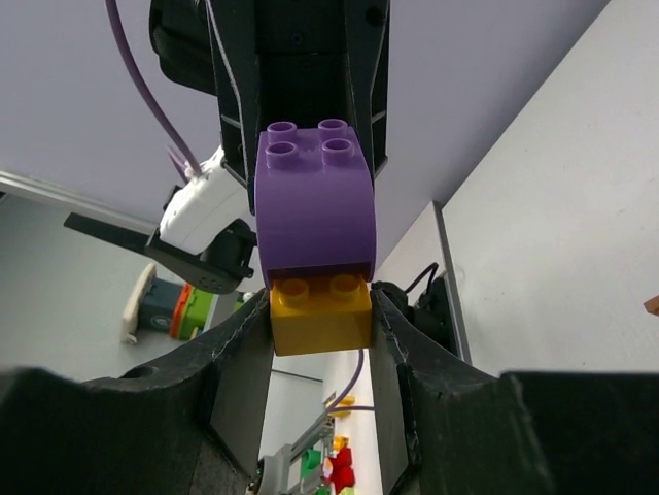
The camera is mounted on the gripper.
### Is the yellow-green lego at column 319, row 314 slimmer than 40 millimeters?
yes

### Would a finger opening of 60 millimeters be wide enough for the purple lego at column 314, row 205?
yes

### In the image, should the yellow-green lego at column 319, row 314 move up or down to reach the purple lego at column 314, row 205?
up

